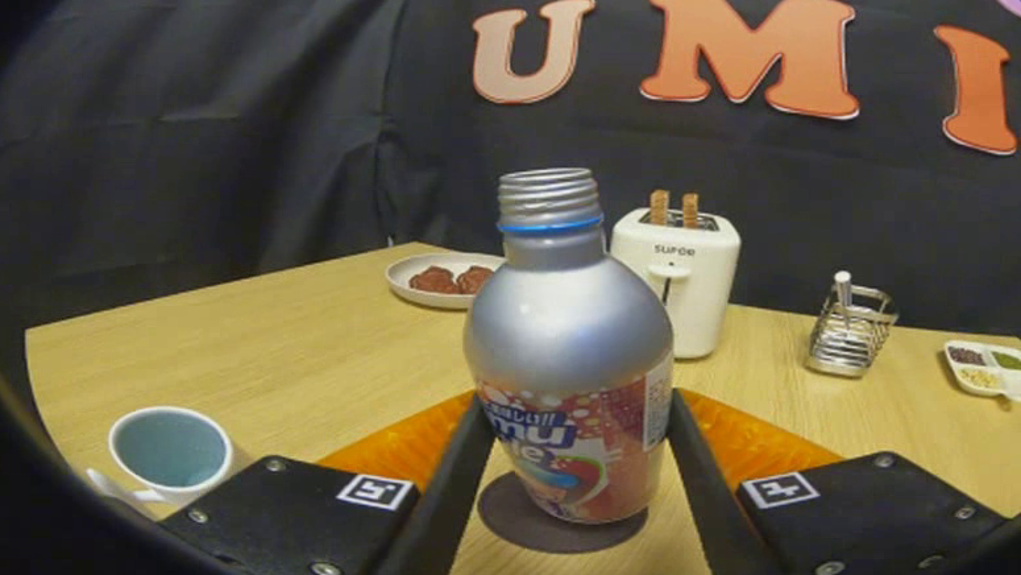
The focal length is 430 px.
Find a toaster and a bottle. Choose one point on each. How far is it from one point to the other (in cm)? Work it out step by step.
Toaster: at (688, 277), depth ≈ 38.8 cm
Bottle: at (569, 352), depth ≈ 10.4 cm
Gap in the image plane ≈ 11.0 cm
Depth gap = 38.8 − 10.4 = 28.4 cm
Straight-line distance = √(gap in the image plane² + depth gap²) = √(11.0² + 28.4²) = 30.5 cm
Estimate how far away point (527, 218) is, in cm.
10.8
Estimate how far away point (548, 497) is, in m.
0.130
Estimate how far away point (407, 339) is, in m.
0.424
